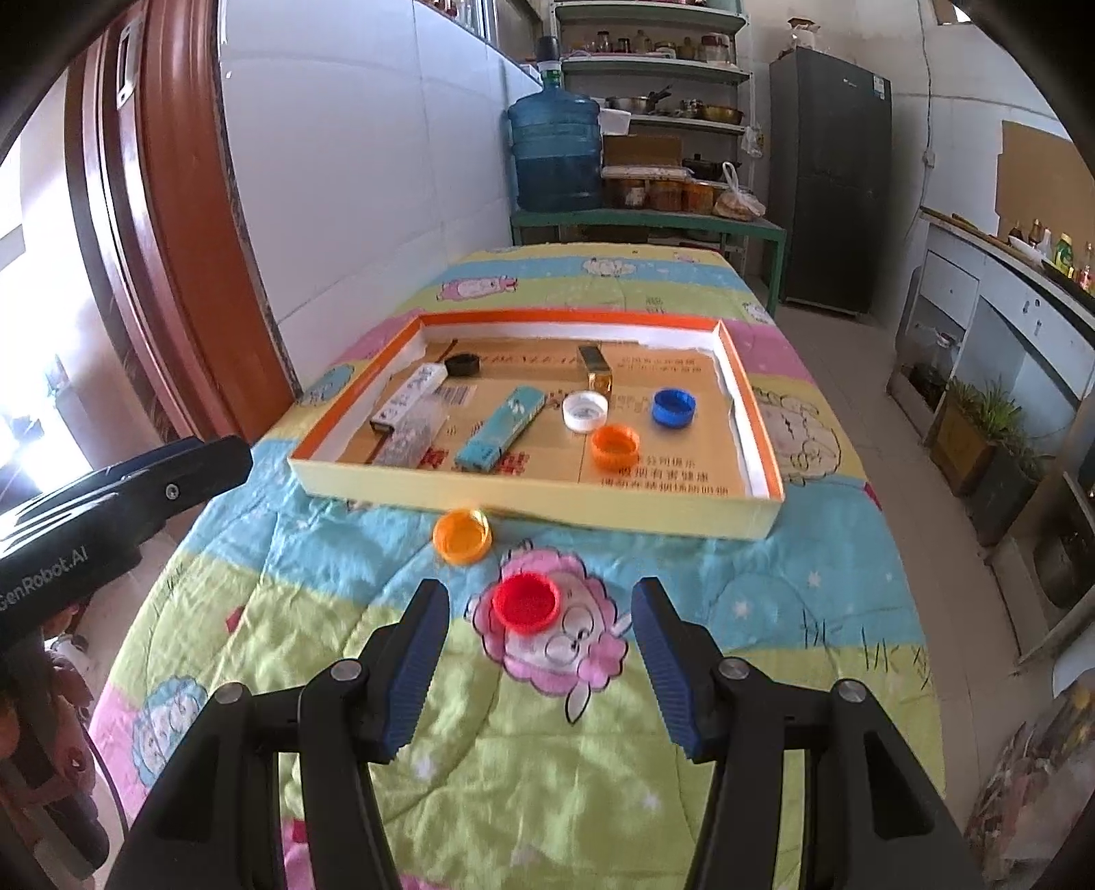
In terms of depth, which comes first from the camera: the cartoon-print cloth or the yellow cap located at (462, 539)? the cartoon-print cloth
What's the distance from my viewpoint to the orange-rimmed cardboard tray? 24.5 cm
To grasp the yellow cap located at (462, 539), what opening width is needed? 3.2 cm
